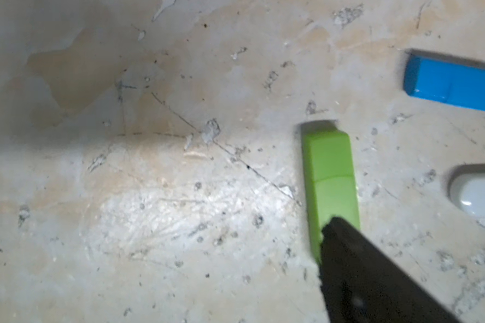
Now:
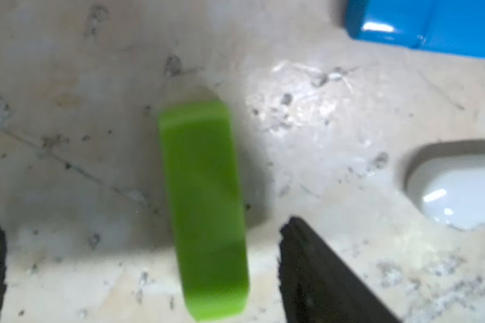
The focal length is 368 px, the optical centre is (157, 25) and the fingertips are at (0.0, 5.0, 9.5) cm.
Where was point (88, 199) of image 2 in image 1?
[257, 191]
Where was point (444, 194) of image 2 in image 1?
[472, 197]
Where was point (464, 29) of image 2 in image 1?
[469, 94]
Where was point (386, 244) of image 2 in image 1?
[441, 236]
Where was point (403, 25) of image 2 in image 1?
[436, 90]
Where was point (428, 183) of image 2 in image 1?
[461, 189]
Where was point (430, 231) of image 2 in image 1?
[467, 228]
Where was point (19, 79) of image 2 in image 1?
[227, 111]
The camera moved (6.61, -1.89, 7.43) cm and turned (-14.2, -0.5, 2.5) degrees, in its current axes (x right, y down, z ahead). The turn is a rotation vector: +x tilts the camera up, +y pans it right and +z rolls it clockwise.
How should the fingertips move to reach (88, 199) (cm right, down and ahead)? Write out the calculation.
Match in image 1: (257, 191)
Lens distortion: small
With the camera's turn undone = (257, 191) rotated by (14.2, 0.5, -2.5) degrees = (258, 87)
Disparity in x = 258 - 88 = 170 px
Pixels from centre = 258 - 157 = 101 px
Depth = (focal length * move right - pixels from centre * move ahead) / disparity = (368 * 6.61 - 101 * 7.43) / 170 = (2432.48 - 750.43) / 170 = 1682.05 / 170 = 9.9 cm
Right of the camera ~ -1.8 cm
Down from the camera ~ 4.4 cm
Offset = (right, down, depth) - fingertips = (-1.8, 4.4, 9.9) - (0.0, 5.0, 9.5) = (-1.8, -0.6, 0.4) cm
Would closing now pinch that exact spot? maybe
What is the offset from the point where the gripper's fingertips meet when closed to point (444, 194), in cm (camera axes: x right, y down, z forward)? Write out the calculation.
Match in image 1: (472, 197)
Lens distortion: small
With the camera's turn undone = (472, 197) rotated by (14.2, 0.5, -2.5) degrees = (459, 84)
Disparity in y = 84 - 194 = -110 px
Pixels from centre = 84 - 25 = 59 px
Depth = (focal length * move down - pixels from centre * move ahead) / disparity = (368 * (-1.89) - 59 * 7.43) / (-110) = (-695.52 - 438.37) / (-110) = -1133.89 / (-110) = 10.3 cm
Right of the camera ~ 8.1 cm
Down from the camera ~ 4.4 cm
Offset = (right, down, depth) - fingertips = (8.1, 4.4, 10.3) - (0.0, 5.0, 9.5) = (8.1, -0.6, 0.8) cm
Would closing now pinch that exact spot? no
